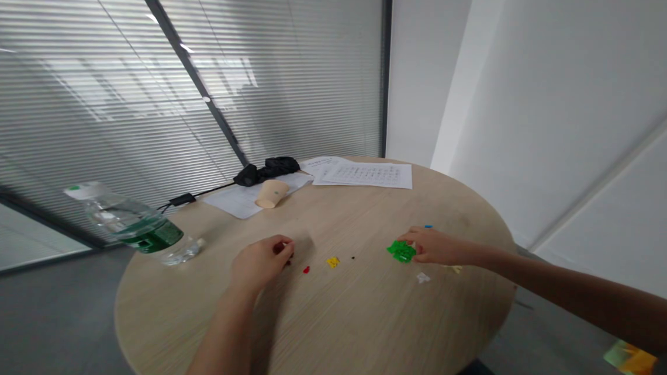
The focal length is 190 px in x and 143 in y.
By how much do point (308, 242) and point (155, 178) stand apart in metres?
1.398

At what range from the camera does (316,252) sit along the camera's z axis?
1.247 feet

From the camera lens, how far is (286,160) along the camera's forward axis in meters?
0.713

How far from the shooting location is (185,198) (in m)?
0.586

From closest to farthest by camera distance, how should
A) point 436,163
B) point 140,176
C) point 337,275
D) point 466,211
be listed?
point 337,275 → point 466,211 → point 436,163 → point 140,176

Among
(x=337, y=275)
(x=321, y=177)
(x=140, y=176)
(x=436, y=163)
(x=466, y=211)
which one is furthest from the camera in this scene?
(x=140, y=176)

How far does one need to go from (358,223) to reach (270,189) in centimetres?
27.6

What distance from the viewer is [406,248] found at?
34.7cm

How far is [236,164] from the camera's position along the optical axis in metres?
1.392

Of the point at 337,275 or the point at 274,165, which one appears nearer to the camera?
the point at 337,275

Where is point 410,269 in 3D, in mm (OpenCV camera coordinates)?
(135, 191, 316)

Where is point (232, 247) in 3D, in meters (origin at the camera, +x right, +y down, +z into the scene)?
(-0.208, 0.166, 0.417)

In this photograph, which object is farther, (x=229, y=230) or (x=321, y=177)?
(x=321, y=177)

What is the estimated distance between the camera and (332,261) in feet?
1.160

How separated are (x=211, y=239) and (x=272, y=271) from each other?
0.791 feet

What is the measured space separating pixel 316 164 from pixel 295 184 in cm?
21.2

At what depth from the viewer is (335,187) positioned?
1.986 feet

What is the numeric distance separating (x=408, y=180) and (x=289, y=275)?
47.8 cm

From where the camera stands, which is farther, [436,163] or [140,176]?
[140,176]

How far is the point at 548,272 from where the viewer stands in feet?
0.615

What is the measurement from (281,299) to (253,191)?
443 mm

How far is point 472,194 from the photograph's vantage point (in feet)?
1.615

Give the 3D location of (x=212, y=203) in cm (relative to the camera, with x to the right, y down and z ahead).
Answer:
(-35.0, 6.0, 59.3)
